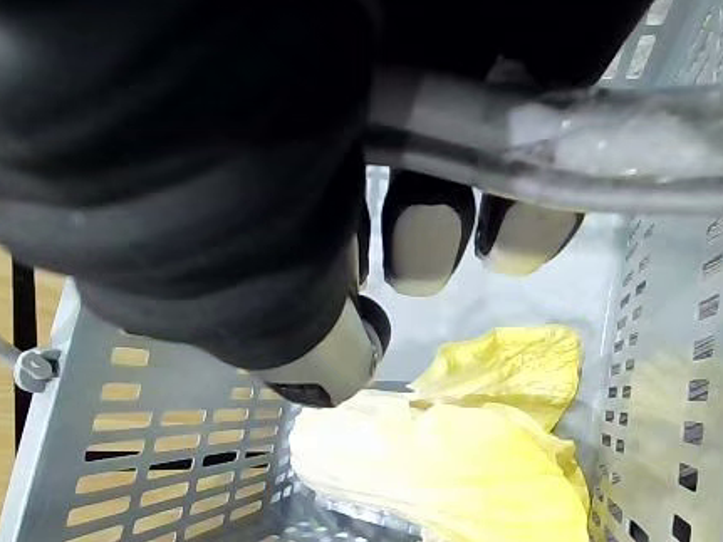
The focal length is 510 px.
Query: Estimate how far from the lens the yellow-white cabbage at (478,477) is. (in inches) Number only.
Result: 11.6
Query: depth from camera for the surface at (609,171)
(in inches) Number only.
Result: 2.5
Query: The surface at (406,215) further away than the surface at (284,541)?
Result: No.
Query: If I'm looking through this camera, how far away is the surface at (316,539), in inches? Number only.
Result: 13.2
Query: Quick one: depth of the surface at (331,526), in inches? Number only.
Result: 13.7
